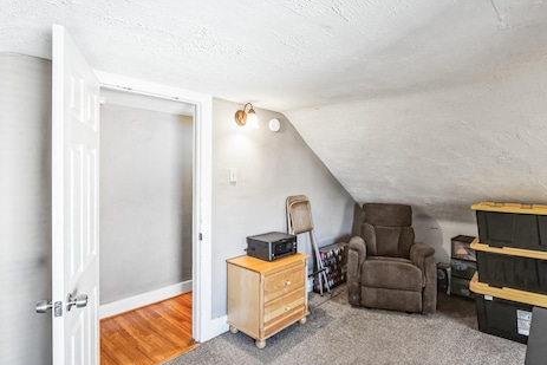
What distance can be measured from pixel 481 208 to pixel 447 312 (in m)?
1.15

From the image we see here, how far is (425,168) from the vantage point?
295 centimetres

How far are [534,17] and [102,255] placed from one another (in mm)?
3551

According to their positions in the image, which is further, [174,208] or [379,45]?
[174,208]

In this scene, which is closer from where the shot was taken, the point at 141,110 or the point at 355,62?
the point at 355,62

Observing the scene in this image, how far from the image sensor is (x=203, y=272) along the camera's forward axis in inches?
103

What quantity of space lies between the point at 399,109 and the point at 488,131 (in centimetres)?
64

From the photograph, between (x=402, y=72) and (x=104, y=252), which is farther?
(x=104, y=252)

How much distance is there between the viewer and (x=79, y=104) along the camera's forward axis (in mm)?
1456

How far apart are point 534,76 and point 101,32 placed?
88.5 inches

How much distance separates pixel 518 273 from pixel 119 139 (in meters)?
3.82

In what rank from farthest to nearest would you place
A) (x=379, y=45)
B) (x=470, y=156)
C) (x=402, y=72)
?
(x=470, y=156) → (x=402, y=72) → (x=379, y=45)

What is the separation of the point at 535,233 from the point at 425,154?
3.44 ft

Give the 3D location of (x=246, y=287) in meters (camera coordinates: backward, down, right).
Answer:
(-2.59, 0.86, -0.22)

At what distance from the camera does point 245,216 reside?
2.93m

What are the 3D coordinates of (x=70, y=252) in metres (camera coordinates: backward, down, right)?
(-1.29, 0.28, -0.81)

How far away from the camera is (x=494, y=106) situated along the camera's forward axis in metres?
2.01

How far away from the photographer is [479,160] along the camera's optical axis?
2544mm

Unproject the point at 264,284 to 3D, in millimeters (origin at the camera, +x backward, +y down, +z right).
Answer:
(-2483, 795, -71)

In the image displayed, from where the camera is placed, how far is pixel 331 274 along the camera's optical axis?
12.1ft

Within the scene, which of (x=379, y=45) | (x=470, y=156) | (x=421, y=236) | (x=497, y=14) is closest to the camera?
(x=497, y=14)

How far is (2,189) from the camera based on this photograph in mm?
1679

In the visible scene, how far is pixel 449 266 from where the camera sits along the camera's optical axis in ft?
12.2
